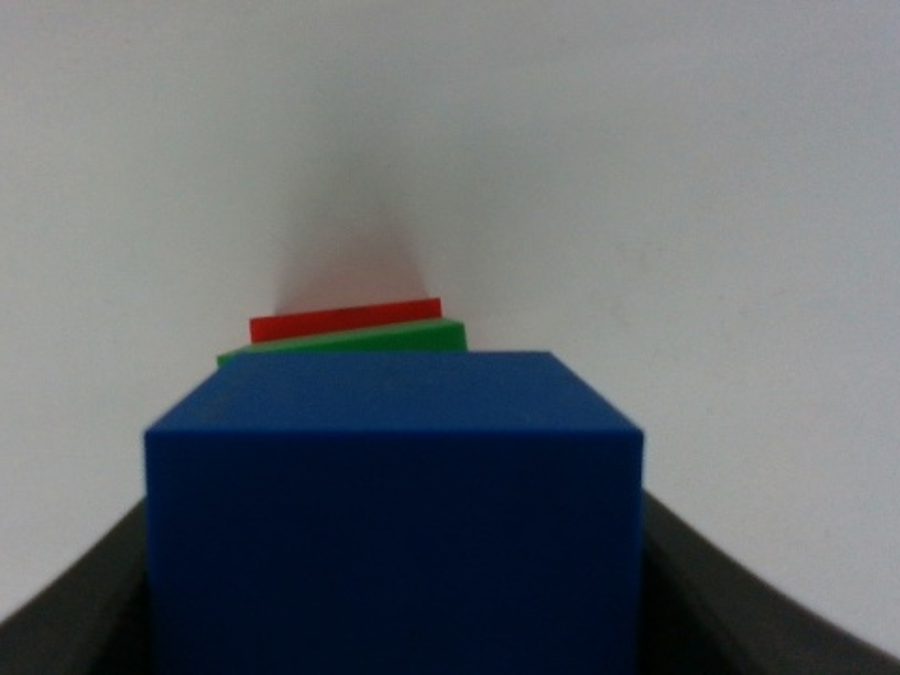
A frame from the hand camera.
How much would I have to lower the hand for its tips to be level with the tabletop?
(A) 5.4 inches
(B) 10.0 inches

A

